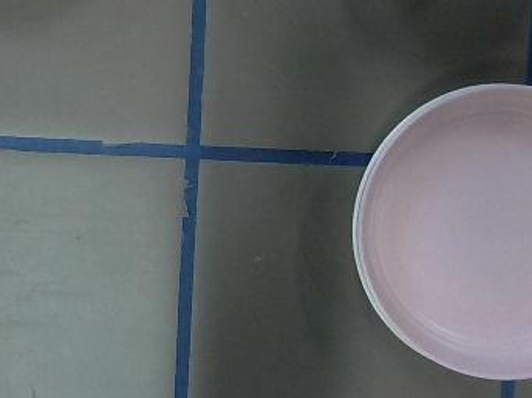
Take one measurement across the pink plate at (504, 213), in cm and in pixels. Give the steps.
Physical size ≈ 20.1 cm
Opposite edges: (504, 85), (504, 378)
Size in the image = 378 - 85 = 293 px
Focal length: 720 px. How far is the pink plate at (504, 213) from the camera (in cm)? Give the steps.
Depth = focal length * physical size / size in the image = 720 * 20.1 / 293 = 49.4 cm
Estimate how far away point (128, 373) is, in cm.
52.0
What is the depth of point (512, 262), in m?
0.52
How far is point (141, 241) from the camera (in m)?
0.52
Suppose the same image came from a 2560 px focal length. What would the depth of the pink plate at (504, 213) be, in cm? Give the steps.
Depth = focal length * physical size / size in the image = 2560 * 20.1 / 293 = 175.6 cm
